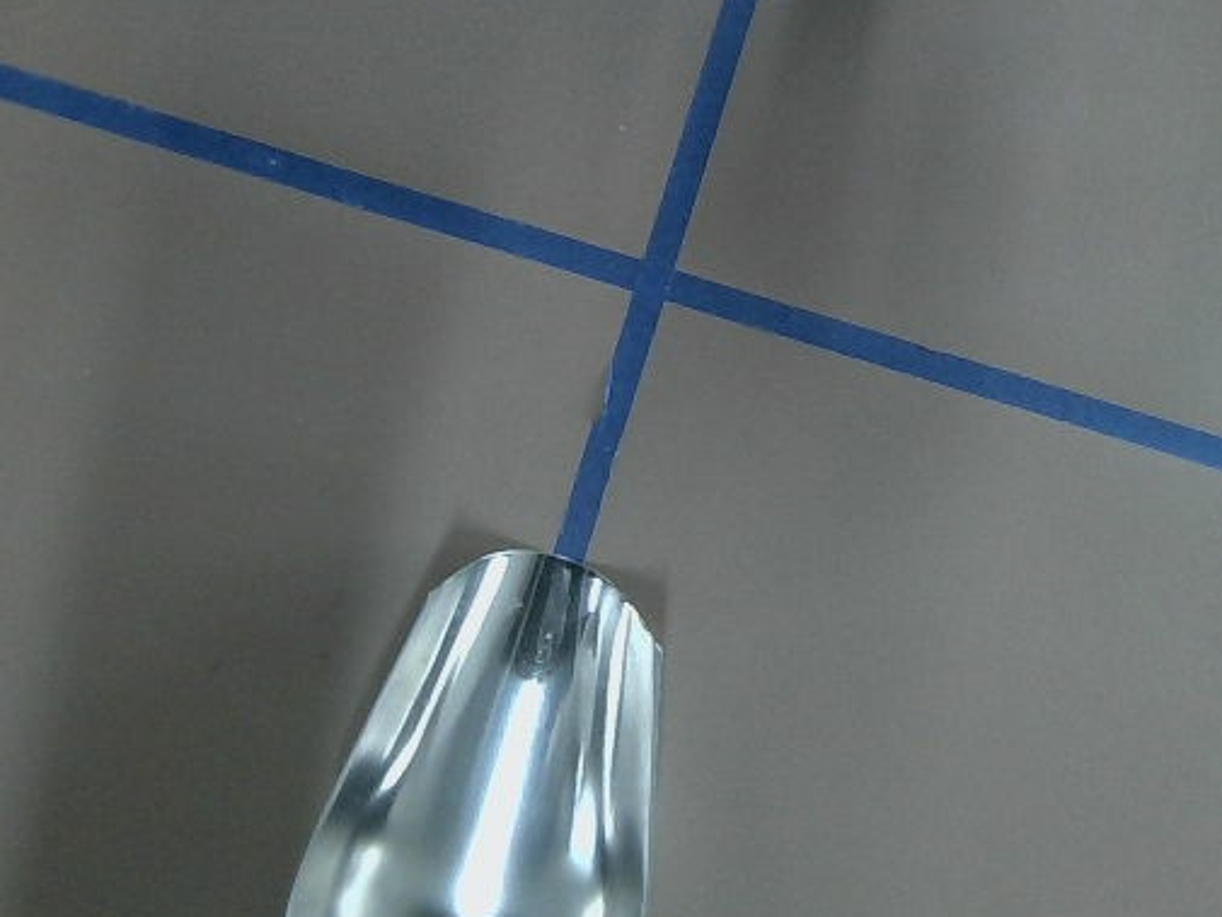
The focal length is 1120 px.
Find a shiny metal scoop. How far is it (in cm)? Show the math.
Pixel: (485, 819)
Edge pixels: (355, 742), (655, 761)
Apparent size = sqrt((655 - 355)^2 + (761 - 742)^2) = 301 px
True size ≈ 8.8 cm
Depth = focal length * true size / apparent size = 1120 * 8.8 / 301 = 32.7 cm
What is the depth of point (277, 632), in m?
0.337
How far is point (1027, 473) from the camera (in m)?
0.355
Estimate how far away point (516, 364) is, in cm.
33.9
